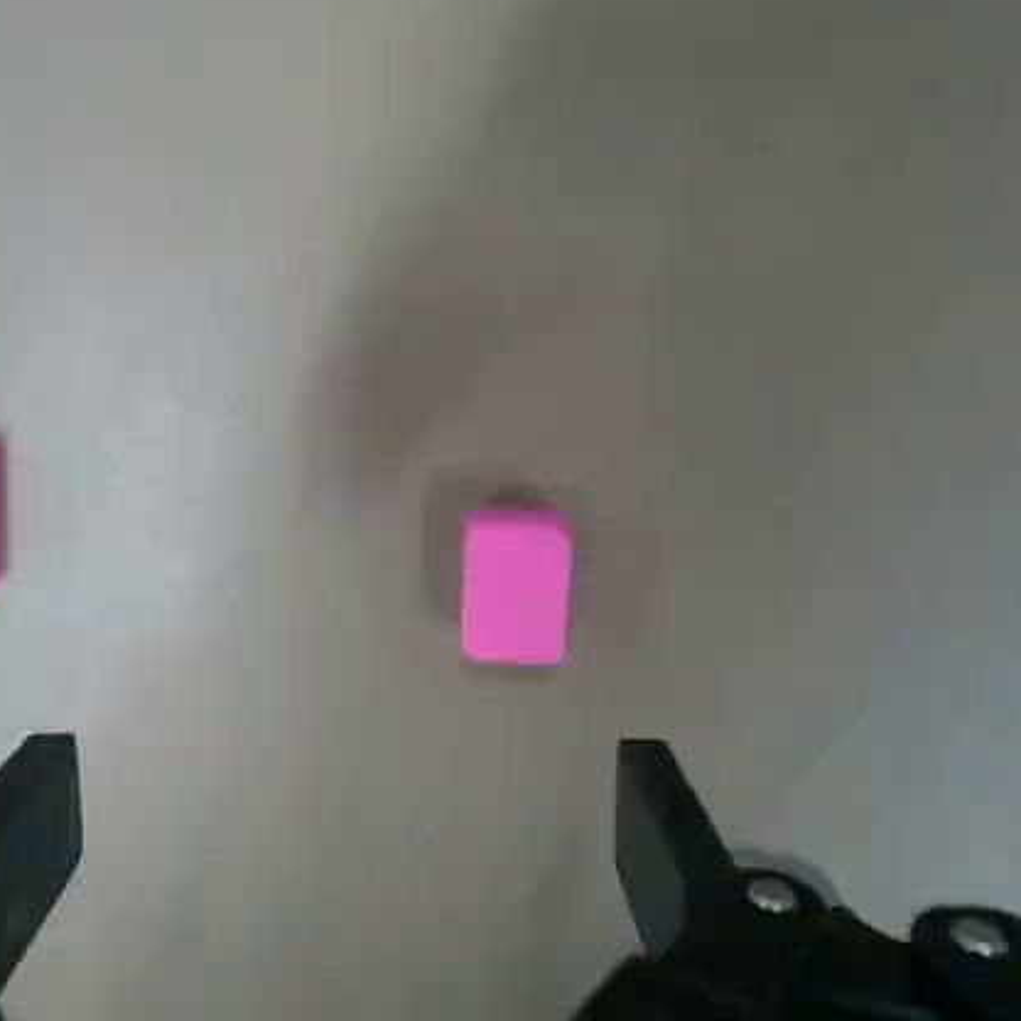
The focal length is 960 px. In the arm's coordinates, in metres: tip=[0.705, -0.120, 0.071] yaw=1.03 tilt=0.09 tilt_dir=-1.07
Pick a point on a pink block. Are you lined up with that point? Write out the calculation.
Pink block: at (516, 548)
Going straight down, the gripper lands at: (387, 599)
Error right in the picture ~ 0.029 m
Error up in the picture ~ 0.018 m
Picture right, in the arm's axes = (cos(yaw), sin(yaw)) = (cos(1.03), sin(1.03)) = (0.515, 0.857)
Picture up, in the arm's axes = (-sin(yaw), cos(yaw)) = (-0.857, 0.515)
Move = error right * picture right + error up * picture up = 0.029 * (0.515, 0.857) + 0.018 * (-0.857, 0.515) = (0.000, 0.034) m
Goal = tip + move = (0.705, -0.120) + (0.000, 0.034) = (0.705, -0.086) m
Distance to move = sqrt(0.000**2 + 0.034**2) = 0.034 m
Lined up (within 0.02 m)? 0.034 >= 0.02, so no
